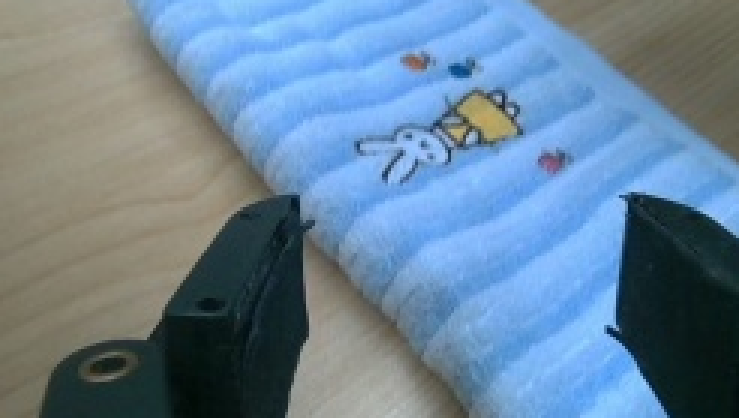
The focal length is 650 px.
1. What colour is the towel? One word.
Blue
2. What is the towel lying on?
The towel is lying on a wooden surface.
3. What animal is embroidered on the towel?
A white bunny is embroidered on the towel.
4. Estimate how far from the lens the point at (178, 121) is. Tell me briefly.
8.9 inches.
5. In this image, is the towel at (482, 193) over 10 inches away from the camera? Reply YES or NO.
NO
